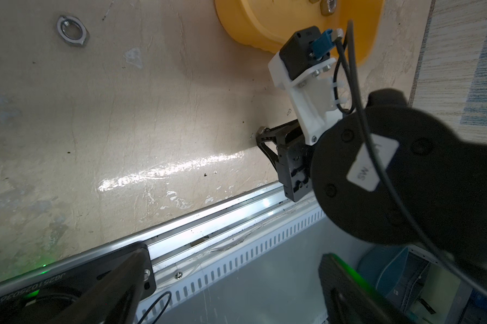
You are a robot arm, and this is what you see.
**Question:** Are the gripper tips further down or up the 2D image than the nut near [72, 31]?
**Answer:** In the 2D image, the gripper tips appear further down.

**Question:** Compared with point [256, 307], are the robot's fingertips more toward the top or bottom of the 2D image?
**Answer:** The robot's fingertips are nearer the top of the 2D image than point [256, 307].

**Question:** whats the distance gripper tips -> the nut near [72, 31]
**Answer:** About 20.7 centimeters from the nut near [72, 31].

